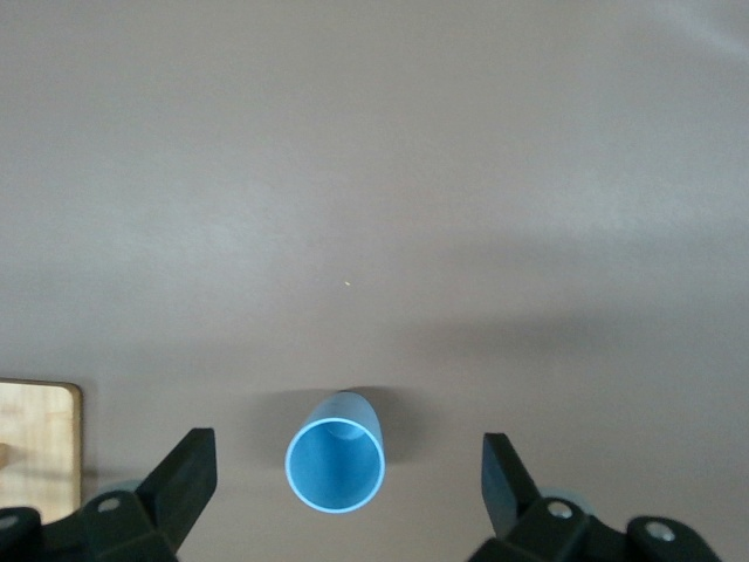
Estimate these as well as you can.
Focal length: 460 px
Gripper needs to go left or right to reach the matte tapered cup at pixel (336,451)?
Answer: Left.
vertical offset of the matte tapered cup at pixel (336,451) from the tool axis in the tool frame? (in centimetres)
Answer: 12.4 centimetres down.
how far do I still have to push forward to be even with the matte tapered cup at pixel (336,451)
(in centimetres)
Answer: About 27.1 centimetres.
